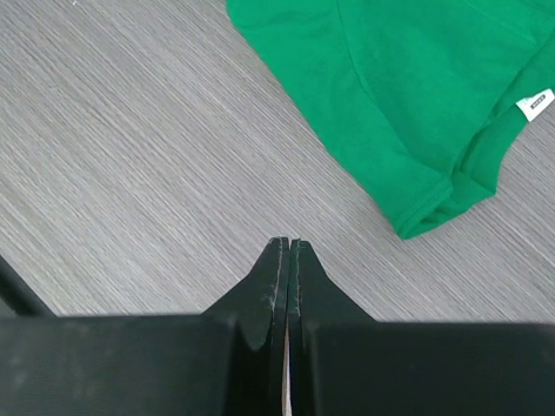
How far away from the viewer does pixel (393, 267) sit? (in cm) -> 33.6 cm
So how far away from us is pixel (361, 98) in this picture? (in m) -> 0.333 m
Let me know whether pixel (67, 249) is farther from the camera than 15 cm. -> yes
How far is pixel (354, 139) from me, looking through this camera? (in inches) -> 13.1 in
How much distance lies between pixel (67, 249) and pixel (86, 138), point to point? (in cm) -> 8.6 cm
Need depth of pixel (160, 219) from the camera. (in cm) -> 35.0 cm
